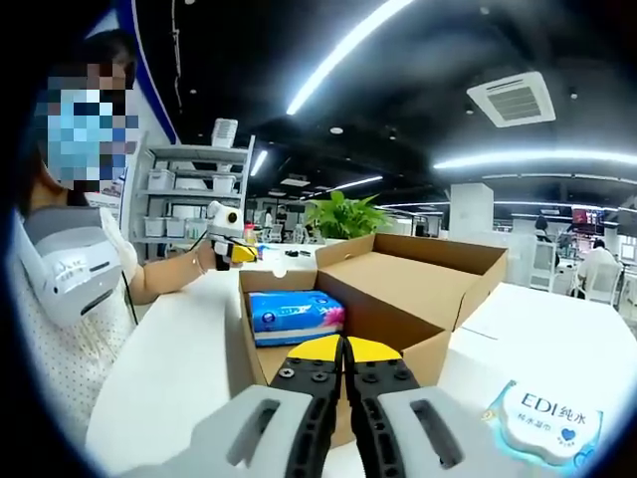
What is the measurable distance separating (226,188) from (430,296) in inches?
105.21

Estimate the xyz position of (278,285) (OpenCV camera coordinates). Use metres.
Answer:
(-0.105, 0.077, 0.369)

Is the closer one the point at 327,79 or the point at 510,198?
the point at 327,79

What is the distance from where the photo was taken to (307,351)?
0.085 m

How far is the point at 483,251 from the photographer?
0.809ft

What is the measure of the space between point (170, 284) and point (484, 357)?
63.2 cm

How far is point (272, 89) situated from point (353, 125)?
4.714 ft

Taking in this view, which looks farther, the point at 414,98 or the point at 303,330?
the point at 414,98

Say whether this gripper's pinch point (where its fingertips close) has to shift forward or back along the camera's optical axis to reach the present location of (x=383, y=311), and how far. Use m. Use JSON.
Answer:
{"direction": "forward", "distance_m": 0.107}

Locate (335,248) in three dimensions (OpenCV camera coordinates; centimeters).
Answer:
(0.1, 1.1, 43.0)

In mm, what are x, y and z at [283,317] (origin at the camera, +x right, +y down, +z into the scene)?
(-70, 99, 261)

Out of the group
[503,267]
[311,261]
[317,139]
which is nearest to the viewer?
[503,267]

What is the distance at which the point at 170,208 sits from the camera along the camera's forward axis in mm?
2659

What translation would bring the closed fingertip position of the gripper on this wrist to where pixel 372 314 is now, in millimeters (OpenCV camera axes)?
(36, 34, 123)

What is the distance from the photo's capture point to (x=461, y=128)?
7.721 ft

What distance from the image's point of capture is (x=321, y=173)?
16.543ft

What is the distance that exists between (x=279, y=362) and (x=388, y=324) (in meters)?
0.145

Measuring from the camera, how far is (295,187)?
201.80 inches

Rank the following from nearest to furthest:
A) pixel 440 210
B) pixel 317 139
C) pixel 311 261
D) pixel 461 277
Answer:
1. pixel 461 277
2. pixel 311 261
3. pixel 317 139
4. pixel 440 210

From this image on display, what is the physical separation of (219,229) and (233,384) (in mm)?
317

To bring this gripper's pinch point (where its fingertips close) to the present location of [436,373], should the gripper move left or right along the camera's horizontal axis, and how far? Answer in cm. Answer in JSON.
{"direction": "right", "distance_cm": 8.4}

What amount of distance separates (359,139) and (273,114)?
5.191 ft

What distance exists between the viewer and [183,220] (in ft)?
6.765

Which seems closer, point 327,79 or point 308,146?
point 327,79

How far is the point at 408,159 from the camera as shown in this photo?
392.1 centimetres

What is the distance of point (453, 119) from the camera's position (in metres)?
2.206

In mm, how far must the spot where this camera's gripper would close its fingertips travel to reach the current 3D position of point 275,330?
170
